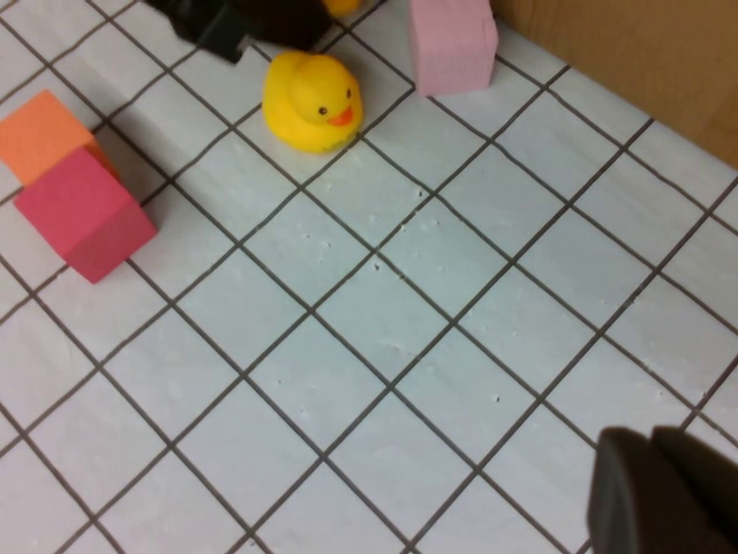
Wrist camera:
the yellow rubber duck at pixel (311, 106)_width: 46 millimetres
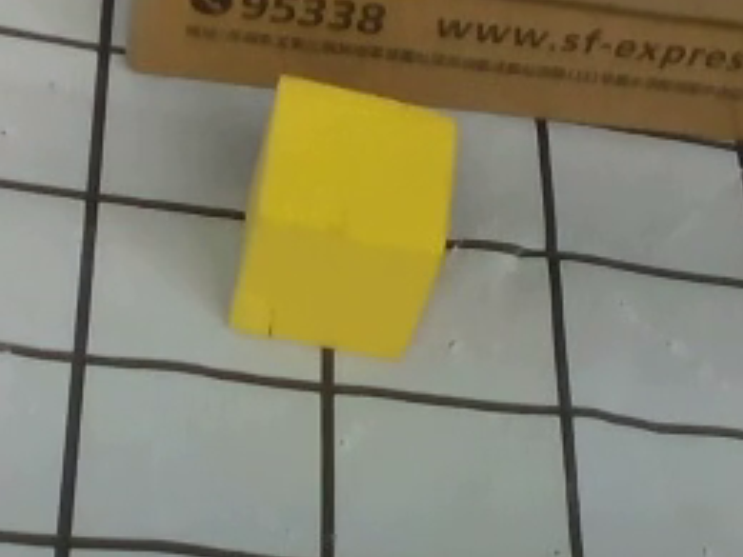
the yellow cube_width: 36 millimetres
